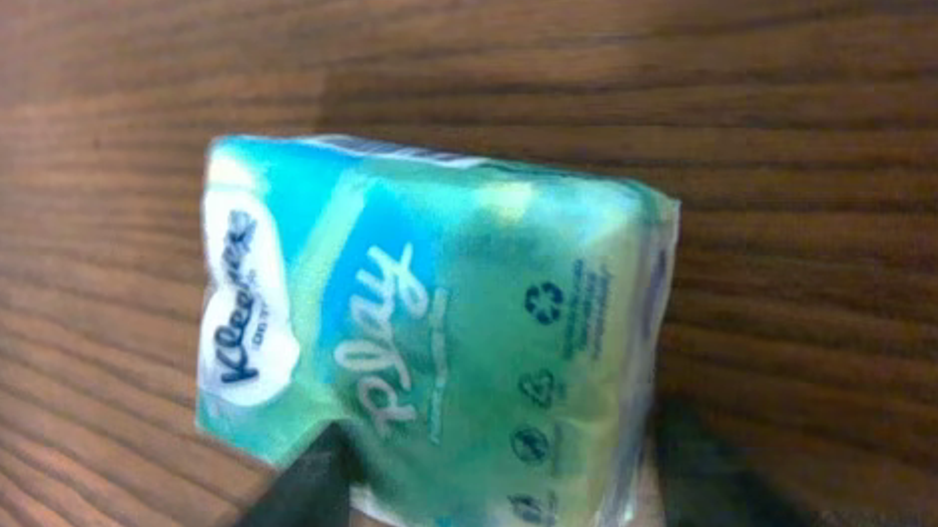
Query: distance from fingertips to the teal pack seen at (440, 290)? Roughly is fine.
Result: 0.03 m.
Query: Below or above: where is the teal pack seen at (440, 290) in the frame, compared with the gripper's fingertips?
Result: Above.
